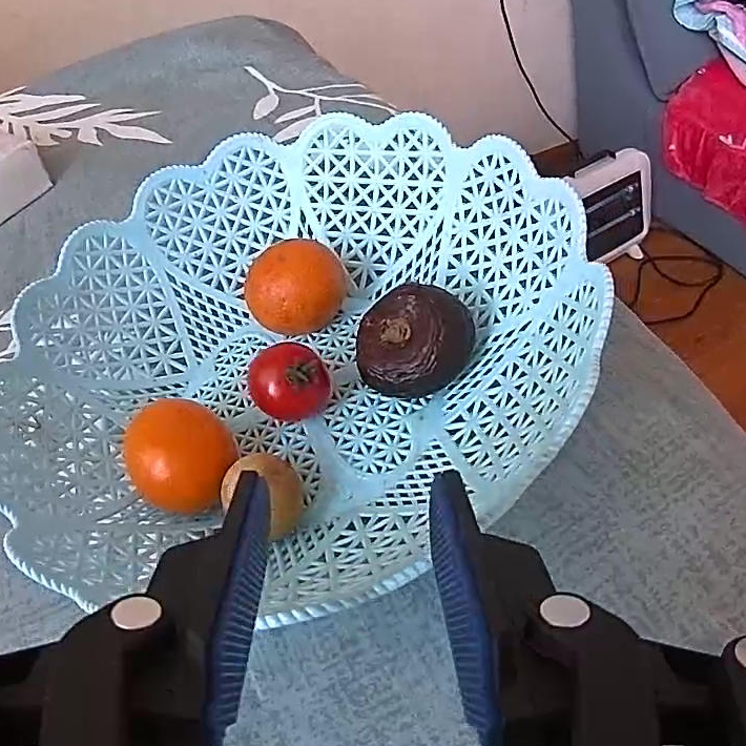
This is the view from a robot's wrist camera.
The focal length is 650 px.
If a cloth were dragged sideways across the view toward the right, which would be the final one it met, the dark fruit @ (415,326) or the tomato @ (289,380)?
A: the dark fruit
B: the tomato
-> A
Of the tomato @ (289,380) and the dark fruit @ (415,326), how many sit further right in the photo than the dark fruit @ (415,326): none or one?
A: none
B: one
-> A
